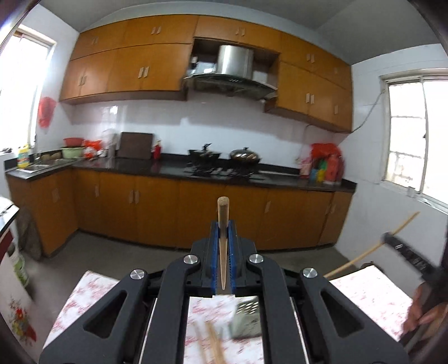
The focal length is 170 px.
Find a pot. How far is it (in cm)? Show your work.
Location: (243, 156)
Opposite edges: (230, 152), (260, 157)
Span in pixels = √((260 - 230)² + (157 - 152)²) = 30 px
True span ≈ 28.8 cm
Distance from the camera = focal length · true span / span in pixels = 170 · 28.8 / 30 = 163.2 cm
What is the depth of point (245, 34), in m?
1.266
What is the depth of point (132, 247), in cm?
141.3
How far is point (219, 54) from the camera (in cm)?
138.7
